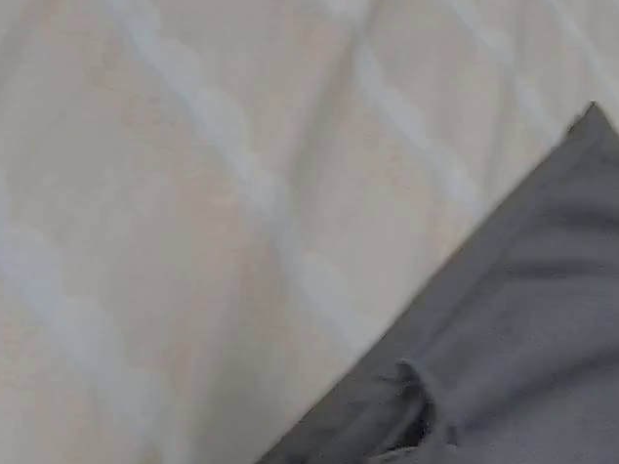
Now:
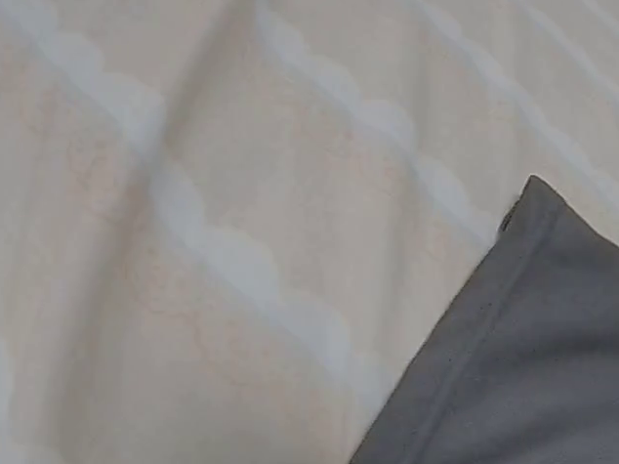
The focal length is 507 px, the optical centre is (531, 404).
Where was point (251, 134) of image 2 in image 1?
[410, 33]
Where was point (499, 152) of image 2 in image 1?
[568, 82]
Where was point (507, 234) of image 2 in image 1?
[570, 137]
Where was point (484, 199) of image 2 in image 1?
[556, 112]
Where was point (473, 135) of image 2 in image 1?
[552, 67]
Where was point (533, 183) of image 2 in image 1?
[592, 106]
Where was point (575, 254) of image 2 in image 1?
[613, 161]
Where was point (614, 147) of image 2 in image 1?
out of view
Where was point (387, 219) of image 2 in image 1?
[493, 109]
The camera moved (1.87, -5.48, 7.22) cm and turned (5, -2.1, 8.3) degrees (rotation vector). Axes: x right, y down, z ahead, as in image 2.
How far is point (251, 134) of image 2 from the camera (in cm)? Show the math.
Match in image 1: (410, 33)
Lens distortion: too large to triangulate
Estimated depth ≈ 13.3 cm
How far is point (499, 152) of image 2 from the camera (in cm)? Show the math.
Match in image 1: (568, 82)
Lens distortion: too large to triangulate
Estimated depth ≈ 19.3 cm
